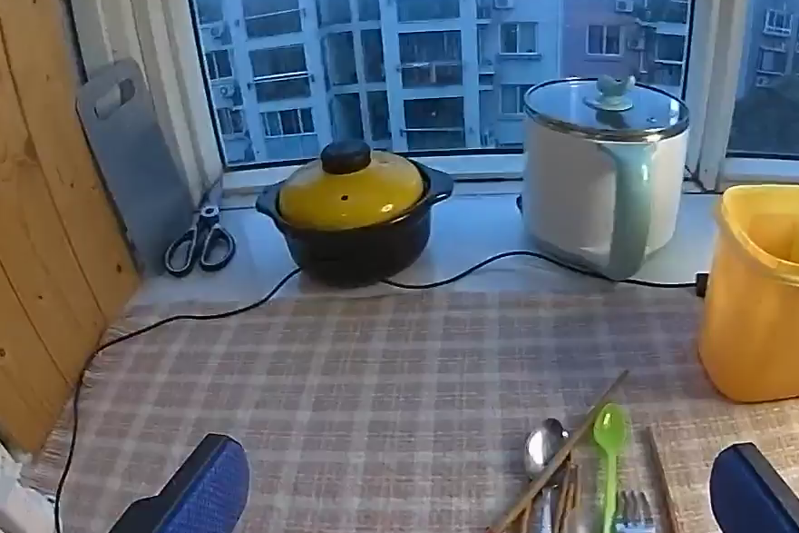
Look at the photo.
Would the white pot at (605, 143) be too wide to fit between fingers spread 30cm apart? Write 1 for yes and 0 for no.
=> 0
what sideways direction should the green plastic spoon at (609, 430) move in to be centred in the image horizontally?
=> left
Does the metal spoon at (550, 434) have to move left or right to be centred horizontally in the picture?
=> left
